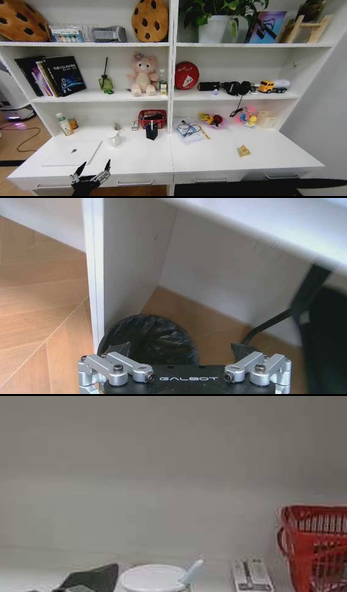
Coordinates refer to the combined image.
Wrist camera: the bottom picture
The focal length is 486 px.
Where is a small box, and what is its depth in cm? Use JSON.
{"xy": [251, 582], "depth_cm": 75.1}
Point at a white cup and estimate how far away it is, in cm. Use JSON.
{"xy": [154, 587], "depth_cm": 54.4}
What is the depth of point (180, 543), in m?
0.900
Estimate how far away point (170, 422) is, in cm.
86.7
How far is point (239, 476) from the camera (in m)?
0.875
